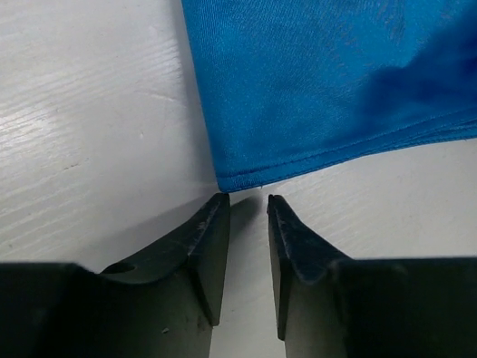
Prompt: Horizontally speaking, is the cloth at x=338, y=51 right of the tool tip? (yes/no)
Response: yes

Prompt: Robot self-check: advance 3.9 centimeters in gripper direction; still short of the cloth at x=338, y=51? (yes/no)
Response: yes

